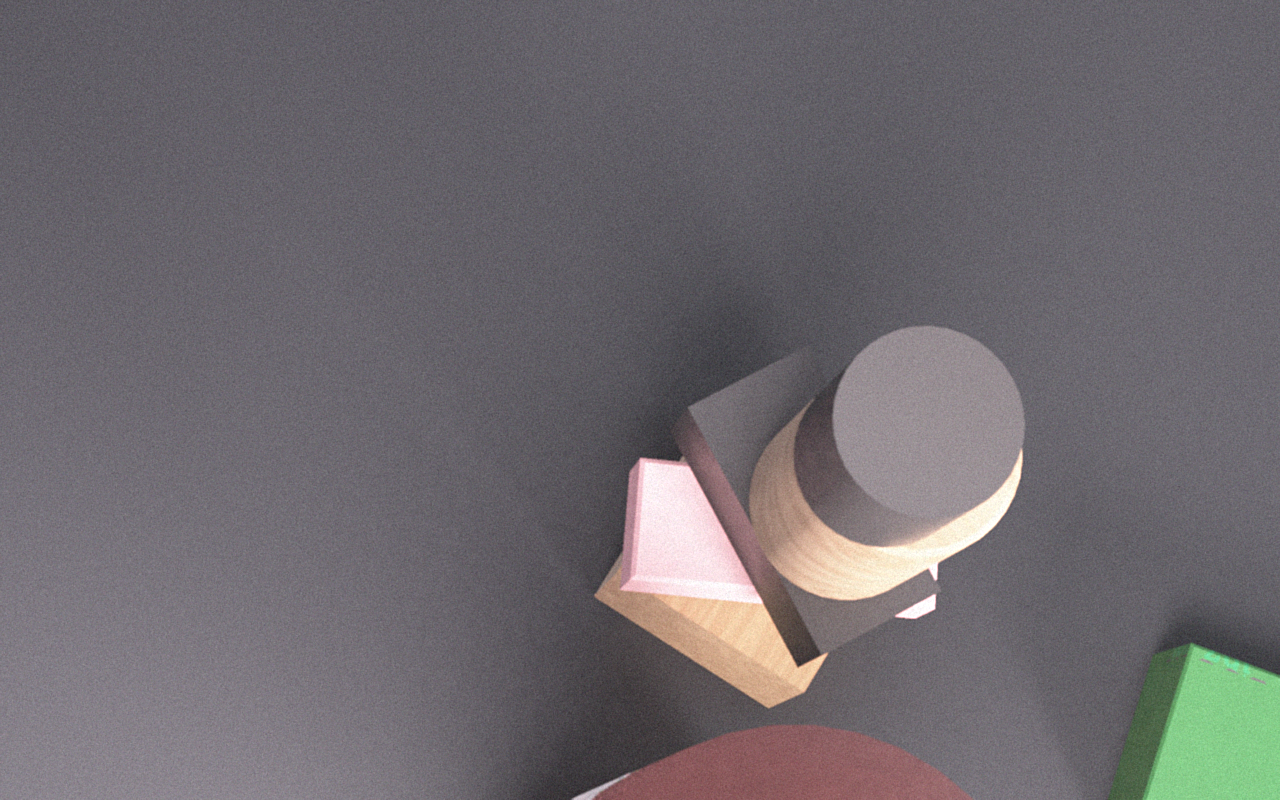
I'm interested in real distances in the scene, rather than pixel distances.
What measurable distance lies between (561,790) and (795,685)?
0.247 ft

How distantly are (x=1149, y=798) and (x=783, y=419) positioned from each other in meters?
0.146

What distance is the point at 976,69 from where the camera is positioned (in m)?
0.788

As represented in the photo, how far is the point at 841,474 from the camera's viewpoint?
53.9 centimetres

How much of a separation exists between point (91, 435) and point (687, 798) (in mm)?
289

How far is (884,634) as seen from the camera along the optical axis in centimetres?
75.9

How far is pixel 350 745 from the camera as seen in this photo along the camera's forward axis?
73.8 centimetres

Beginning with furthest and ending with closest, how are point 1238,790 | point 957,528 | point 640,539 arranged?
point 1238,790 → point 640,539 → point 957,528

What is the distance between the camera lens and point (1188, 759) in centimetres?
72.7

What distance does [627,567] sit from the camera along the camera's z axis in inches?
27.07

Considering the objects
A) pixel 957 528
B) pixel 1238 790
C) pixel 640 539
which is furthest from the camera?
pixel 1238 790

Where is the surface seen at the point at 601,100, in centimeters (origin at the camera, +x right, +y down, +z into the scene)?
(-1.0, -7.7, 77.4)

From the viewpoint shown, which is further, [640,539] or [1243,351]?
[1243,351]

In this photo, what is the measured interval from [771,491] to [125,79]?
232 millimetres

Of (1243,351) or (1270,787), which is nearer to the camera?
(1270,787)

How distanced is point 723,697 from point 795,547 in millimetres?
138

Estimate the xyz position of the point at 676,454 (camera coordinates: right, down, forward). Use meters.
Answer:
(0.009, 0.014, 0.760)

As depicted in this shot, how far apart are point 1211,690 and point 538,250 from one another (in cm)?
20.0

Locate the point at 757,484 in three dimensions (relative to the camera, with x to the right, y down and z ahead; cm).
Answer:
(2.5, 1.8, 64.1)

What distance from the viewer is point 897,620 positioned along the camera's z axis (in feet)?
2.492

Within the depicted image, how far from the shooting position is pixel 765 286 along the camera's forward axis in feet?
2.528

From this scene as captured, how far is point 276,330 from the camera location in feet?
2.472

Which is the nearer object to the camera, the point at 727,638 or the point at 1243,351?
the point at 727,638
